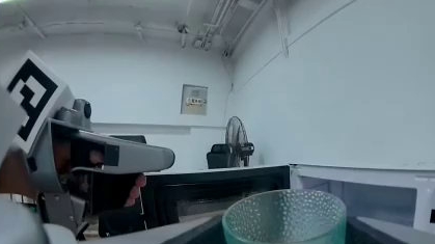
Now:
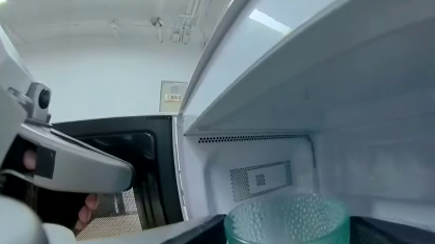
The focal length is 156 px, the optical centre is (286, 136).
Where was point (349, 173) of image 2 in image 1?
[362, 189]
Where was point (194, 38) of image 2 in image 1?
[215, 46]
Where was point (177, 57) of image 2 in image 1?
[198, 62]
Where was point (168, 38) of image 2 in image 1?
[190, 44]
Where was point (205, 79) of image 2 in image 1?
[336, 171]
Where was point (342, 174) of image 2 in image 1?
[358, 190]
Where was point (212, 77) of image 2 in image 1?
[342, 173]
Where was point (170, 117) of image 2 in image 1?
[289, 166]
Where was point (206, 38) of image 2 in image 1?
[226, 46]
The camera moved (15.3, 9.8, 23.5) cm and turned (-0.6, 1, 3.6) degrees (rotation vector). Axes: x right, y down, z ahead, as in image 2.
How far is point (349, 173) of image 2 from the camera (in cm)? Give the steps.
Same point in image 1: (362, 189)
Lens distortion: too large to triangulate
Depth ≈ 30.4 cm
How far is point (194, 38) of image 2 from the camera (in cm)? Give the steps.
Same point in image 1: (215, 46)
Lens distortion: too large to triangulate
Depth ≈ 230.6 cm
